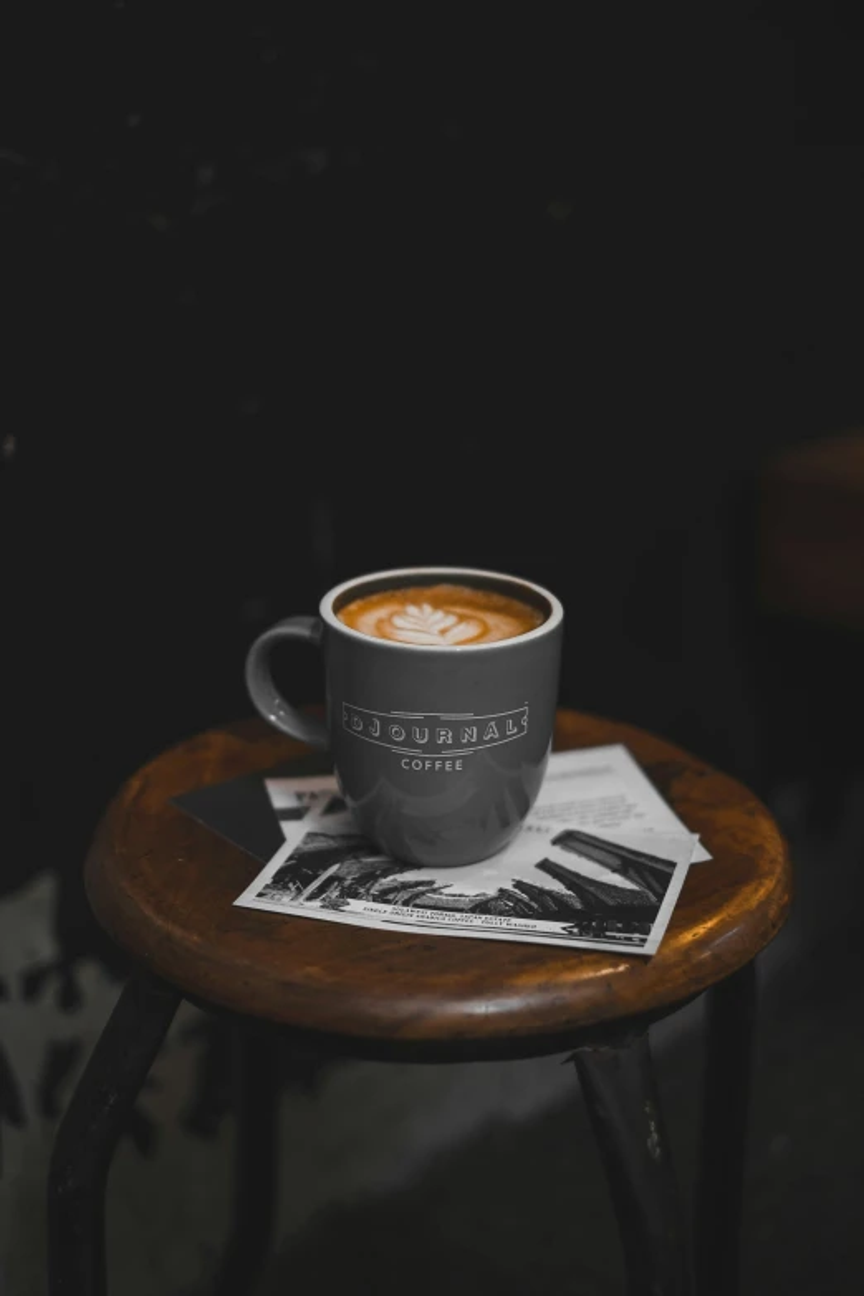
Question: In terms of distance from the camera, by what margin does the surface at (333, 202) exceed the latte seen at (441, 616)? Report lengths in inches. A rough figure will do. Don't use digits.
Answer: six inches

Question: In terms of distance from the camera, by what margin does the surface at (257, 552) exceed the surface at (490, 868)? Report lengths in inches. A rough figure will do. Don't use digits.
Answer: eight inches

Question: In terms of distance from the camera, by what margin does the surface at (358, 144) exceed the gray ceramic mug seen at (426, 720)? Report lengths in inches. A rough figure will do. Don't use digits.
Answer: eight inches

Question: Measure the surface at (257, 552) to the latte seen at (441, 616), straight line. Report lengths in inches. A rough figure will do. Don't use digits.
Answer: eight inches

